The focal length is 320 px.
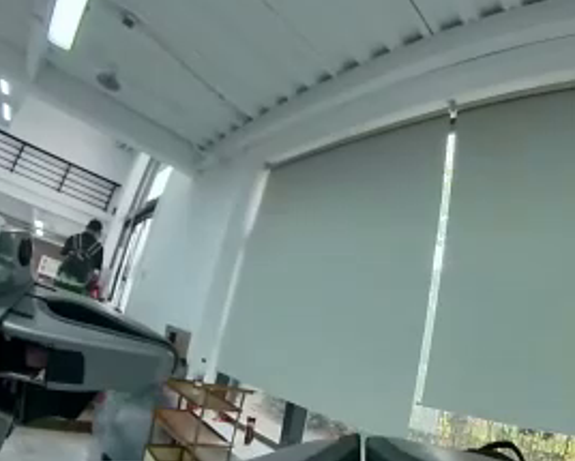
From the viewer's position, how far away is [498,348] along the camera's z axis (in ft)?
3.793

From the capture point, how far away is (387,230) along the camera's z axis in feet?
6.318

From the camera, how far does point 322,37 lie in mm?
2185

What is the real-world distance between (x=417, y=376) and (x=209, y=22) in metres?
2.737

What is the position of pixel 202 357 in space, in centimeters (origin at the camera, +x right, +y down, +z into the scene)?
(-77.4, 108.9, 273.9)

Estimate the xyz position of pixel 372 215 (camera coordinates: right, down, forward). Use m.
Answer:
(0.549, -0.105, 2.071)

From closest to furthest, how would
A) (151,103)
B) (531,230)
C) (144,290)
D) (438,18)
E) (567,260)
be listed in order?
(567,260) < (531,230) < (438,18) < (151,103) < (144,290)

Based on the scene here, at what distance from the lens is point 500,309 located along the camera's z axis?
122.5cm

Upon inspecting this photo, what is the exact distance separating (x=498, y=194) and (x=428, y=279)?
60.0 centimetres

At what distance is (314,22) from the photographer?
82.10 inches

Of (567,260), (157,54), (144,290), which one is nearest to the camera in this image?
(567,260)

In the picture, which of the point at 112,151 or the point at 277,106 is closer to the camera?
the point at 277,106

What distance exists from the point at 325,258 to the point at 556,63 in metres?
1.892

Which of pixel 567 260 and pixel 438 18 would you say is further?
pixel 438 18

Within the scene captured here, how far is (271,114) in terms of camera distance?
306.9 centimetres

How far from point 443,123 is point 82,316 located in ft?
7.301

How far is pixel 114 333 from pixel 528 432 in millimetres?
1694

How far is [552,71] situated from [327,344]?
2.092 meters

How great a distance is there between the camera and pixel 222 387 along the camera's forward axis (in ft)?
7.362

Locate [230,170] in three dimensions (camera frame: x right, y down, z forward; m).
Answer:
(-0.615, -0.646, 3.547)

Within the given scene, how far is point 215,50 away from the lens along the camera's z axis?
2550mm

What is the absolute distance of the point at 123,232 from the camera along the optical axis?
7.578m
